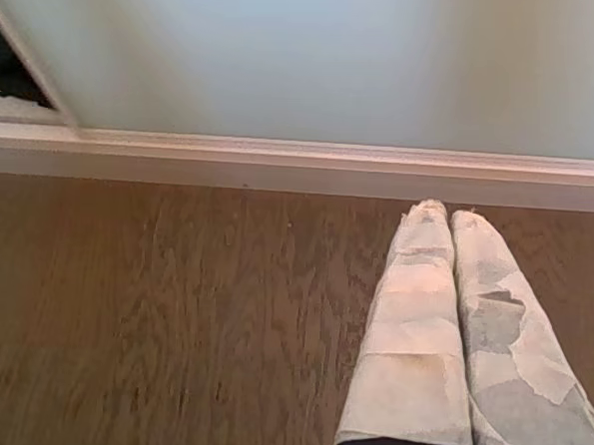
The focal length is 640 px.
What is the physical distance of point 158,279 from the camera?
2.627 ft

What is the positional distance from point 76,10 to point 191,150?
211mm

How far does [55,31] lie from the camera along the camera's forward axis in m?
0.679

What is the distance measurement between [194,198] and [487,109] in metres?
0.386

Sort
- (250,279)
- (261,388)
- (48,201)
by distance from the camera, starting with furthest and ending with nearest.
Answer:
(48,201) → (250,279) → (261,388)

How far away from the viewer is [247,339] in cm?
75.1

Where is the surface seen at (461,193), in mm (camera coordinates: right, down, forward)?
(207, -37, 789)

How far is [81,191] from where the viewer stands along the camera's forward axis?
872 mm

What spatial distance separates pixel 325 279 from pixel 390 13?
325mm

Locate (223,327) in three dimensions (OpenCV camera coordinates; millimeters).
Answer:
(-82, 123, 761)

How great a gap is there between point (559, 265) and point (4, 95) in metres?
0.708

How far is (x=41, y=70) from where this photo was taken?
2.415ft

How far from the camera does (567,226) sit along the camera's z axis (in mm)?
770

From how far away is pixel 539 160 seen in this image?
0.726 metres

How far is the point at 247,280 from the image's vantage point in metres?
0.787

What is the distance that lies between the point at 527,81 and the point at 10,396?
65.1 cm

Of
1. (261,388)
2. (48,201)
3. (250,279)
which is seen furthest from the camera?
(48,201)

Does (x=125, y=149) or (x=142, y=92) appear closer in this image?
(x=142, y=92)

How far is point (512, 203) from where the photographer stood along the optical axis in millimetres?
788

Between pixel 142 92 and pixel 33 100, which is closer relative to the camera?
pixel 142 92

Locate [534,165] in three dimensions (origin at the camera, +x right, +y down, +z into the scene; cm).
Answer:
(28.0, -6.8, 73.3)

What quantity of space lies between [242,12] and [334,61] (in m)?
0.098

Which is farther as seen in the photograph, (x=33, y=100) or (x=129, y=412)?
(x=33, y=100)
